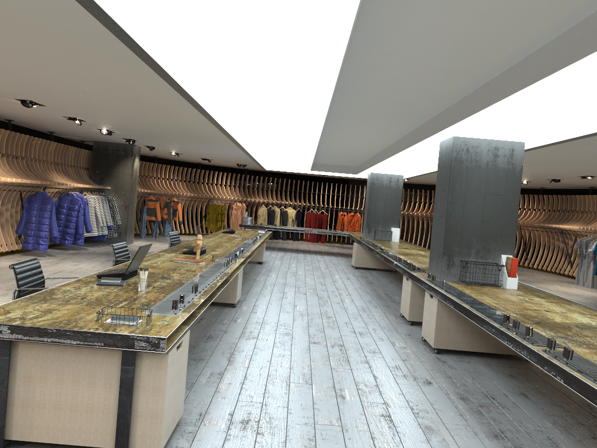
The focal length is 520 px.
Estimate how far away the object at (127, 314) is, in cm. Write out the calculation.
Edges: (96, 316), (151, 316)
Real size ≈ 33.1 cm
Size in pixels = 151 − 96 = 55 px
Distance = focal length × real size ÷ size in pixels = 520 × 33.1 ÷ 55 = 312.9 cm
